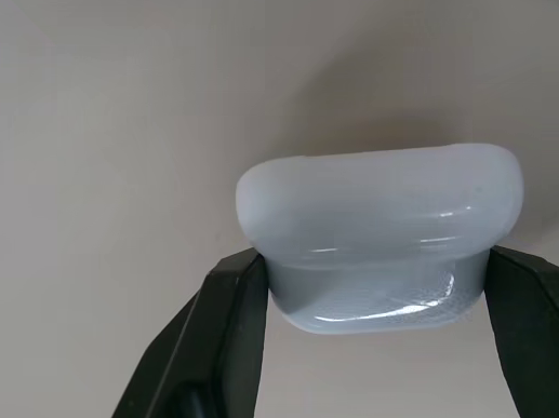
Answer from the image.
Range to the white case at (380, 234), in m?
Approximately 0.080 m.
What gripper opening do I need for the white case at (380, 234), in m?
Approximately 0.049 m.
